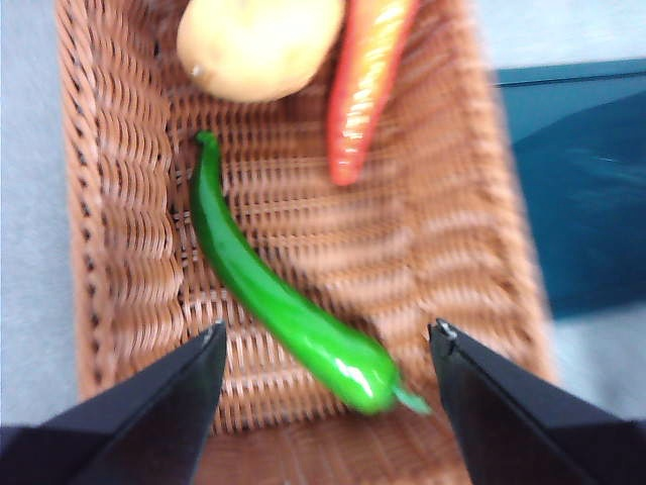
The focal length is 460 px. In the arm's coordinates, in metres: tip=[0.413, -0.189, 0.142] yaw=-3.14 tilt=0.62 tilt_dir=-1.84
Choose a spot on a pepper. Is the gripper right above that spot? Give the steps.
Pepper: at (277, 298)
Spot straight below the gripper: (296, 343)
Offset right in the picture ≈ -0.010 m
Offset up in the picture ≈ 0.021 m
Picture right, in the arm's axes = (cos(yaw), sin(yaw)) = (cos(-3.14), sin(-3.14)) = (-1.000, -0.002)
Picture up, in the arm's axes = (-sin(yaw), cos(yaw)) = (0.002, -1.000)
Move = offset right × picture right + offset up × picture up = -0.010 × (-1.000, -0.002) + 0.021 × (0.002, -1.000) = (0.010, -0.021) m
Target = tip + move = (0.413, -0.189) + (0.010, -0.021) = (0.423, -0.210) m
Distance to move = √(0.010² + (-0.021)²) = 0.023 m
Lined up (within 0.02 m)? 0.023 ≥ 0.02, so no
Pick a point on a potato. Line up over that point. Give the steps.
Potato: at (258, 46)
Spot straight below the gripper: (296, 343)
Offset right in the picture ≈ -0.023 m
Offset up in the picture ≈ 0.142 m
Picture right, in the arm's axes = (cos(yaw), sin(yaw)) = (cos(-3.14), sin(-3.14)) = (-1.000, -0.002)
Picture up, in the arm's axes = (-sin(yaw), cos(yaw)) = (0.002, -1.000)
Move = offset right × picture right + offset up × picture up = -0.023 × (-1.000, -0.002) + 0.142 × (0.002, -1.000) = (0.023, -0.142) m
Target = tip + move = (0.413, -0.189) + (0.023, -0.142) = (0.436, -0.331) m
Distance to move = √(0.023² + (-0.142)²) = 0.144 m
Lined up already (within 0.02 m)? 0.144 ≥ 0.02, so no
